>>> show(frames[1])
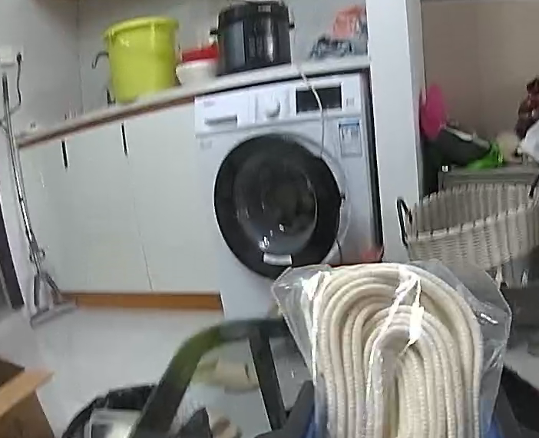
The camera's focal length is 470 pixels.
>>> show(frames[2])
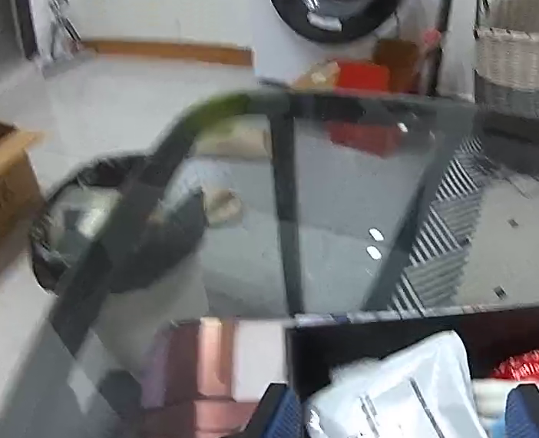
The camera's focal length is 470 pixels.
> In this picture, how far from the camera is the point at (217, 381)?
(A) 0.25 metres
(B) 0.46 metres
(A) 0.25 metres
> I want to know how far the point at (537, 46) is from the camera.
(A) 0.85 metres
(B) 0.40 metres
(A) 0.85 metres
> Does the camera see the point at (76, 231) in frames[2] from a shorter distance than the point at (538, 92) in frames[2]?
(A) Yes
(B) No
(A) Yes
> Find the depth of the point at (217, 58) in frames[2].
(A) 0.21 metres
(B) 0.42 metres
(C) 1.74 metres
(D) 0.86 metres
(C) 1.74 metres
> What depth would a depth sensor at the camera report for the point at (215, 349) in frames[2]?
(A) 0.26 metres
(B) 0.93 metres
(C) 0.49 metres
(A) 0.26 metres
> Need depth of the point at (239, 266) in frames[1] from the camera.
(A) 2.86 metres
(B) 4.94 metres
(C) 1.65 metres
(C) 1.65 metres
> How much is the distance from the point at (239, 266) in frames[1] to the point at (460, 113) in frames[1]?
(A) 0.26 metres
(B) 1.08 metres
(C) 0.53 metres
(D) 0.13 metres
(B) 1.08 metres
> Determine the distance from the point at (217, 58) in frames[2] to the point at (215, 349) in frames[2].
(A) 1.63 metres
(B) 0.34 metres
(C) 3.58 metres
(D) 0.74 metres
(A) 1.63 metres
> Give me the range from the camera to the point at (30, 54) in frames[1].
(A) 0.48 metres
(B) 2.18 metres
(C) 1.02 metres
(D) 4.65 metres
(B) 2.18 metres
